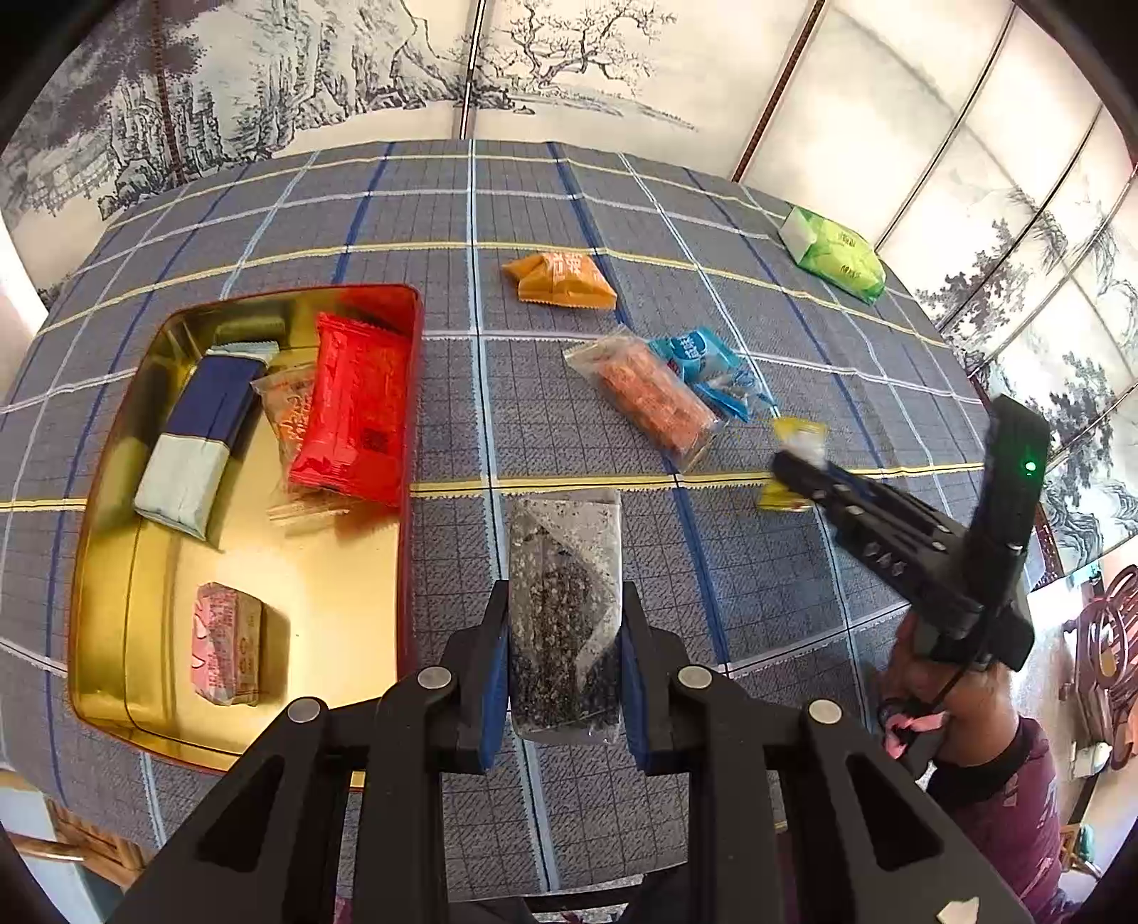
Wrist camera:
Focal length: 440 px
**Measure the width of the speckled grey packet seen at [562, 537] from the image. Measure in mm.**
26 millimetres

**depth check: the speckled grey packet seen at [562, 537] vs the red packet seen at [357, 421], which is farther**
The red packet

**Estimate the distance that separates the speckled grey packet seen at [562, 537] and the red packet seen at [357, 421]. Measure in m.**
0.139 metres

